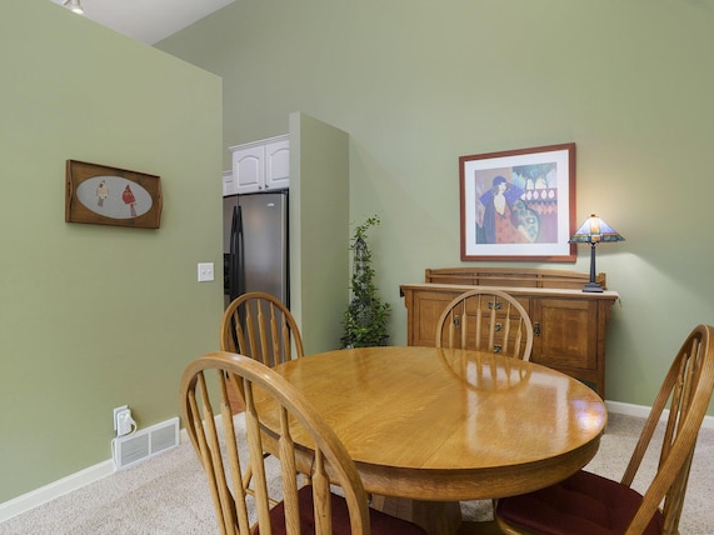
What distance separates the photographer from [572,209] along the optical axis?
319 cm

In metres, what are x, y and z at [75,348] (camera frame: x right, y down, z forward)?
(-1.45, 0.42, 2.15)

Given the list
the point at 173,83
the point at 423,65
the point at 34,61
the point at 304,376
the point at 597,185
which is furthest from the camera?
the point at 423,65

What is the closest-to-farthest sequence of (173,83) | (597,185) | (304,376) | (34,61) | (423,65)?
(304,376), (34,61), (173,83), (597,185), (423,65)

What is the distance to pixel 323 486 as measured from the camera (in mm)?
785

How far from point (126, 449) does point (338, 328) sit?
81.8 inches

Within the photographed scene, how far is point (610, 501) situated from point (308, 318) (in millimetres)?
2687

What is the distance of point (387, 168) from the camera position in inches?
157

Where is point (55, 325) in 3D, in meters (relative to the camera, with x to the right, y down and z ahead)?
(-1.50, 0.29, 2.08)

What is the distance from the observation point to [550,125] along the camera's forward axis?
10.8 feet

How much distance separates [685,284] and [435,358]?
2167 millimetres

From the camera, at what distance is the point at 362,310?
393 centimetres

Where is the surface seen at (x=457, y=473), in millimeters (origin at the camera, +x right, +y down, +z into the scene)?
(216, 446, 928)

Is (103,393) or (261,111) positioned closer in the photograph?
(103,393)

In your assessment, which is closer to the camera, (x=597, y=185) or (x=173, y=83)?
(x=173, y=83)

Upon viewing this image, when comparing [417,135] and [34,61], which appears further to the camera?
[417,135]

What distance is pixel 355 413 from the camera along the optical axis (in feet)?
4.00

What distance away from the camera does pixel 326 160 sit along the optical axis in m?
3.88

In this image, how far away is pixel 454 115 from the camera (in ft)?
12.0

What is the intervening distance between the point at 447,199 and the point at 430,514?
106 inches

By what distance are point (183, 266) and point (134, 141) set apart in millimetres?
787

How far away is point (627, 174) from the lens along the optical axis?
10.0 feet

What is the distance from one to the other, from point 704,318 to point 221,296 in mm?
3237
